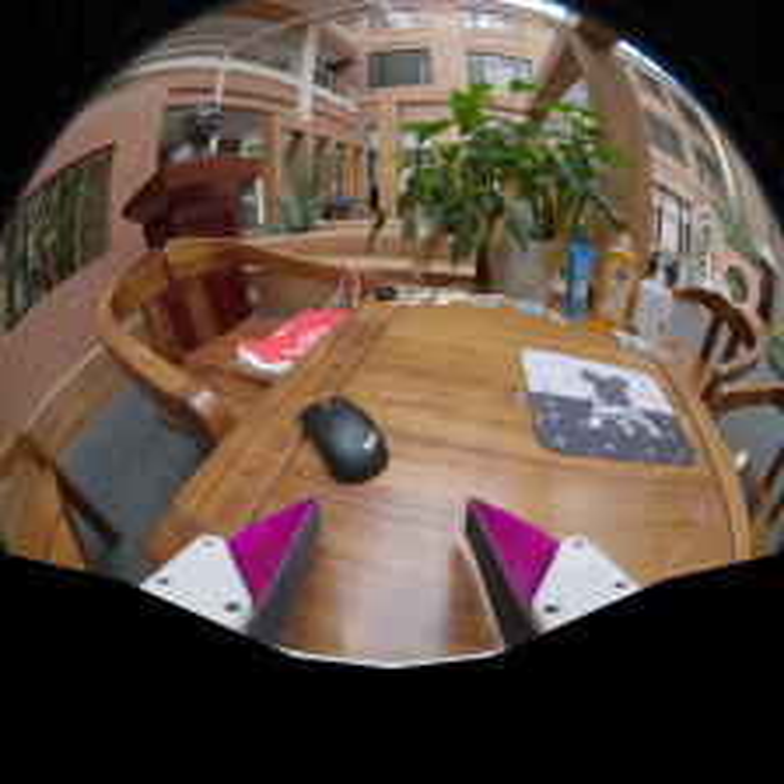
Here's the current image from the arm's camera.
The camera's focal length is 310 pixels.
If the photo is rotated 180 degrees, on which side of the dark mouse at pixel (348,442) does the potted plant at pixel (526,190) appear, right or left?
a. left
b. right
a
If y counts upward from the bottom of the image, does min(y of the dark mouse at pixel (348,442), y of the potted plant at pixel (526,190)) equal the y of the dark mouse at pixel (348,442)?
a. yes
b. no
a
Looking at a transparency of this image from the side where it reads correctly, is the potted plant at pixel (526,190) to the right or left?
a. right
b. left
a
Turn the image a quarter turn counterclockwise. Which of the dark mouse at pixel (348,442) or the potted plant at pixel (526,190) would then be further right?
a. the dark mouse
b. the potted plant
a
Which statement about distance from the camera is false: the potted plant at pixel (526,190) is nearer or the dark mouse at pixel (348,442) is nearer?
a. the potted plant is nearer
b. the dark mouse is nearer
a
